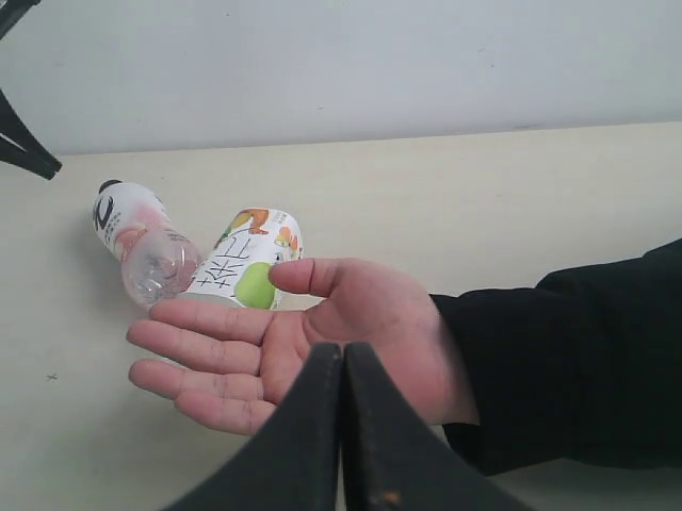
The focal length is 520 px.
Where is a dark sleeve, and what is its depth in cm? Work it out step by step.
Pixel: (573, 357)
Opposite edges: (557, 271), (570, 457)
Span in the image = sqrt((570 - 557)^2 + (457 - 271)^2) = 186 px
Actual span: about 8.5 cm
Depth = focal length * actual span / span in the image = 520 * 8.5 / 186 = 23.8 cm
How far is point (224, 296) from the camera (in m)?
0.370
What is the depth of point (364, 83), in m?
0.628
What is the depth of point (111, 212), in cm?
48.5
